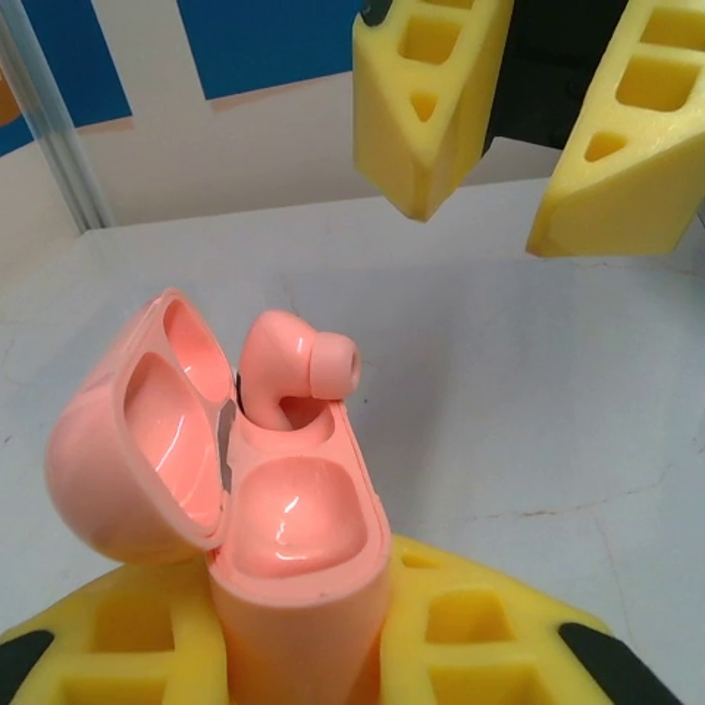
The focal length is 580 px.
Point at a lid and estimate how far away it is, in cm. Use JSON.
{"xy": [102, 491], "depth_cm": 5.9}
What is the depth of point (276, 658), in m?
0.062
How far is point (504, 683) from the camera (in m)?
0.058
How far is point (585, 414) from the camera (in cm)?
30.7
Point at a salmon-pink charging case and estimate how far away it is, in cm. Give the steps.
Position in the image: (294, 539)
Edge pixels: (103, 360), (376, 637)
Apparent size = √((376 − 103)² + (637 − 360)²) = 389 px
Physical size ≈ 4.5 cm
Depth = focal length × physical size ÷ apparent size = 580 × 4.5 ÷ 389 = 6.7 cm
